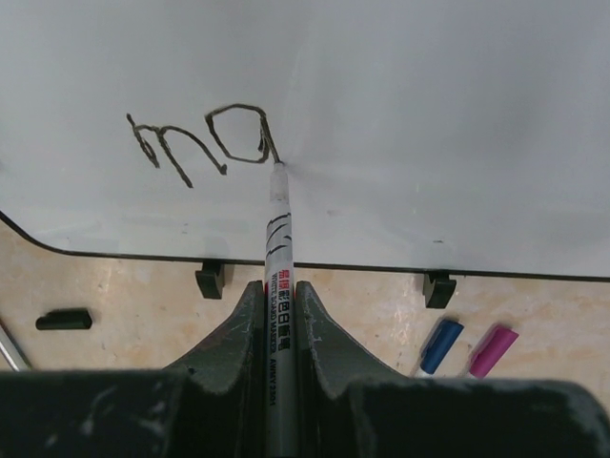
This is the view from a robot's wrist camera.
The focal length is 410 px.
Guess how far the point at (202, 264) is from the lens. ~278 millimeters
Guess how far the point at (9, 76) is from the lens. ~154 millimeters
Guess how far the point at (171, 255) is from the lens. ~275 millimeters
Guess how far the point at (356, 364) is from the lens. ~75 millimeters
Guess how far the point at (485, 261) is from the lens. ~252 millimeters
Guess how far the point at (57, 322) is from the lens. ~309 millimeters
